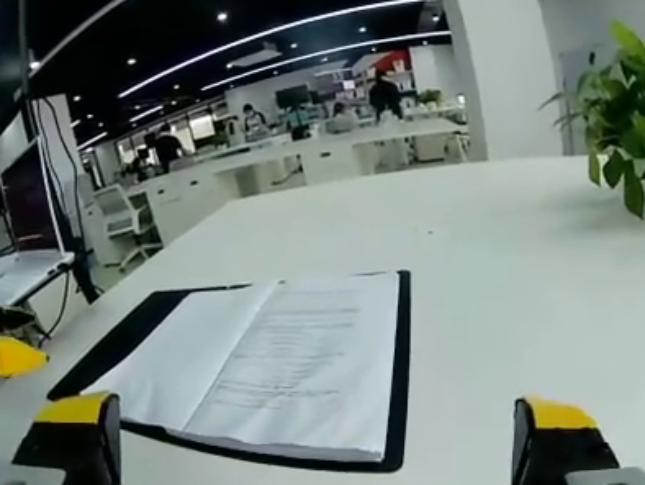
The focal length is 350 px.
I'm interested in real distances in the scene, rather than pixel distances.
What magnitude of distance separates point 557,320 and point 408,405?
0.651 ft

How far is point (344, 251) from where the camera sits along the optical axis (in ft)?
2.020

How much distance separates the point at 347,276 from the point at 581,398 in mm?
369

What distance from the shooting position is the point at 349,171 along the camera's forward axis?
2512mm

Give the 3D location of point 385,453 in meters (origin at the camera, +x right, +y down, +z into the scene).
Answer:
(0.051, 0.163, 0.230)

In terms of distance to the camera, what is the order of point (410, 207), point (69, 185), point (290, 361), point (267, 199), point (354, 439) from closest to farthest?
point (354, 439) < point (290, 361) < point (410, 207) < point (267, 199) < point (69, 185)

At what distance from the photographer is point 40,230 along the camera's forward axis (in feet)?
1.793

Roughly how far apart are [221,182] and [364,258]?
2.492 meters

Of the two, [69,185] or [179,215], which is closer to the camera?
[179,215]

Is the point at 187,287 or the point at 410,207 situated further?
the point at 410,207

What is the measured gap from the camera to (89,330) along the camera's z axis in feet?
1.737

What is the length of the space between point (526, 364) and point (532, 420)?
0.792 ft

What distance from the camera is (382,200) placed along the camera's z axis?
872 millimetres

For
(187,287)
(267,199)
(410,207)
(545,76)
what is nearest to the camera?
(187,287)

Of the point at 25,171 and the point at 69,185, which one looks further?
the point at 69,185

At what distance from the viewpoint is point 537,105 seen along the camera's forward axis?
229.4 cm

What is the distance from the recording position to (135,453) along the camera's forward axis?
260 millimetres

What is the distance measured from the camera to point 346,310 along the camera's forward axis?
417 mm

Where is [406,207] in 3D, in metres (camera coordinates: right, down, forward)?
(0.193, -0.081, 0.774)

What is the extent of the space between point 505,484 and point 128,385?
1.369ft

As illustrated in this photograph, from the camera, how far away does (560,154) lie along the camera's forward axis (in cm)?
240.2

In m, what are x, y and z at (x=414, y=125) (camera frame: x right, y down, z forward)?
(0.801, -1.011, 2.792)

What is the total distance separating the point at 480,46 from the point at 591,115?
226.2 cm
